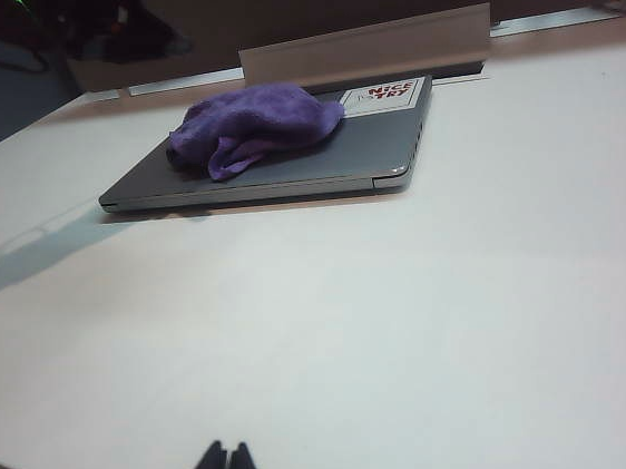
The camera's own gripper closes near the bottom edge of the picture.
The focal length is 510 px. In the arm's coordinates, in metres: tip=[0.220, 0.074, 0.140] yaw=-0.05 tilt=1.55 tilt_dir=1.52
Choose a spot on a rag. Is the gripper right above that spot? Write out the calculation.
Rag: pixel (250, 126)
Going straight down, the gripper lands: below the image
Offset right in the image ≈ -0.041 m
Offset up in the image ≈ 0.417 m
Image right, in the arm's axes = (cos(yaw), sin(yaw)) = (cos(-0.05), sin(-0.05)) = (0.999, -0.050)
Image up, in the arm's axes = (-sin(yaw), cos(yaw)) = (0.050, 0.999)
Move = offset right * image right + offset up * image up = -0.041 * (0.999, -0.050) + 0.417 * (0.050, 0.999) = (-0.020, 0.419) m
Goal = tip + move = (0.220, 0.074) + (-0.020, 0.419) = (0.200, 0.493) m
Length of the move = sqrt((-0.020)^2 + 0.419^2) = 0.419 m
Lined up (within 0.02 m)? 0.419 >= 0.02, so no
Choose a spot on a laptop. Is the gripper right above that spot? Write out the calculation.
Laptop: pixel (361, 155)
Going straight down, the gripper lands: below the image
Offset right in the image ≈ 0.055 m
Offset up in the image ≈ 0.376 m
Image right, in the arm's axes = (cos(yaw), sin(yaw)) = (cos(-0.05), sin(-0.05)) = (0.999, -0.050)
Image up, in the arm's axes = (-sin(yaw), cos(yaw)) = (0.050, 0.999)
Move = offset right * image right + offset up * image up = 0.055 * (0.999, -0.050) + 0.376 * (0.050, 0.999) = (0.074, 0.373) m
Goal = tip + move = (0.220, 0.074) + (0.074, 0.373) = (0.294, 0.447) m
Length of the move = sqrt(0.074^2 + 0.373^2) = 0.380 m
Lined up (within 0.02 m)? 0.380 >= 0.02, so no
